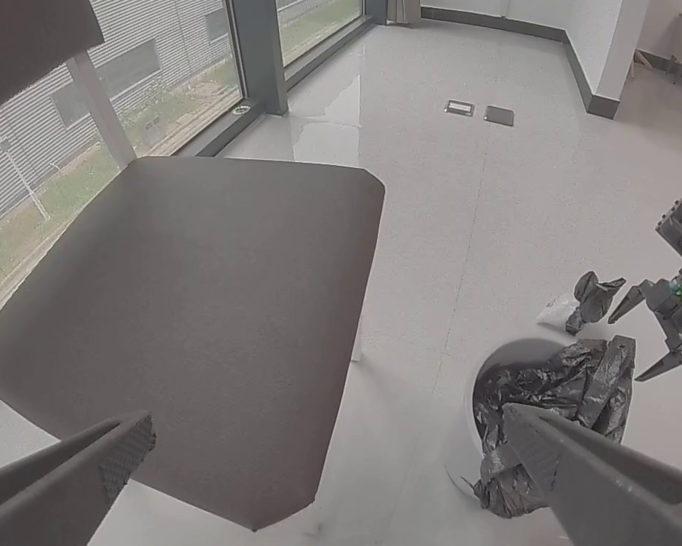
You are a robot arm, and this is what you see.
### The spot at (117, 388) vs the spot at (246, 270): is the first one nearer the camera?
Yes

### How far does the spot at (428, 153) lie from the point of view of this shot?
48.6 inches

### What depth would a depth sensor at the camera report for the spot at (470, 111)?
56.5 inches

